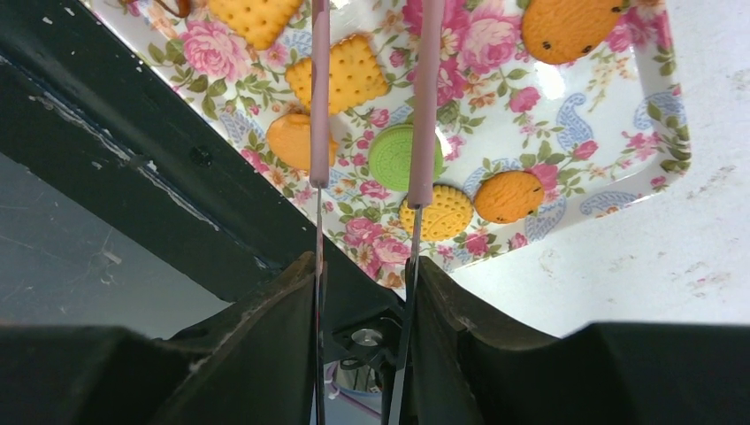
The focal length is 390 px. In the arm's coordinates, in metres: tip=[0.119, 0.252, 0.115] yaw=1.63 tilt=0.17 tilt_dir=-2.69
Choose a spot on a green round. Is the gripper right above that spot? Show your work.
Green round: at (389, 159)
Where the gripper would land: (377, 135)
Error right in the picture ≈ 0.007 m
Error up in the picture ≈ -0.014 m
Picture right, in the arm's axes = (cos(yaw), sin(yaw)) = (cos(1.63), sin(1.63)) = (-0.059, 0.998)
Picture up, in the arm's axes = (-sin(yaw), cos(yaw)) = (-0.998, -0.059)
Move = error right · picture right + error up · picture up = 0.007 · (-0.059, 0.998) + (-0.014) · (-0.998, -0.059) = (0.014, 0.008) m
New position = tip + move = (0.119, 0.252) + (0.014, 0.008) = (0.133, 0.260) m
Distance to move = √(0.014² + 0.008²) = 0.016 m
Lined up (within 0.02 m)? 0.016 < 0.02, so yes
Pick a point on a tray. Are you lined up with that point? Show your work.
Tray: at (579, 121)
Where the gripper would land: (377, 135)
Error right in the picture ≈ 0.113 m
Error up in the picture ≈ 0.010 m
Picture right, in the arm's axes = (cos(yaw), sin(yaw)) = (cos(1.63), sin(1.63)) = (-0.059, 0.998)
Picture up, in the arm's axes = (-sin(yaw), cos(yaw)) = (-0.998, -0.059)
Move = error right · picture right + error up · picture up = 0.113 · (-0.059, 0.998) + 0.010 · (-0.998, -0.059) = (-0.017, 0.112) m
New position = tip + move = (0.119, 0.252) + (-0.017, 0.112) = (0.102, 0.364) m
Distance to move = √((-0.017)² + 0.112²) = 0.113 m
Lined up (within 0.02 m)? 0.113 ≥ 0.02, so no
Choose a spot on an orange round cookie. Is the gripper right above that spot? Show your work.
Orange round cookie: at (508, 198)
Where the gripper would land: (377, 135)
Error right in the picture ≈ 0.084 m
Error up in the picture ≈ -0.041 m
Picture right, in the arm's axes = (cos(yaw), sin(yaw)) = (cos(1.63), sin(1.63)) = (-0.059, 0.998)
Picture up, in the arm's axes = (-sin(yaw), cos(yaw)) = (-0.998, -0.059)
Move = error right · picture right + error up · picture up = 0.084 · (-0.059, 0.998) + (-0.041) · (-0.998, -0.059) = (0.036, 0.086) m
New position = tip + move = (0.119, 0.252) + (0.036, 0.086) = (0.155, 0.338) m
Distance to move = √(0.036² + 0.086²) = 0.093 m
Lined up (within 0.02 m)? 0.093 ≥ 0.02, so no
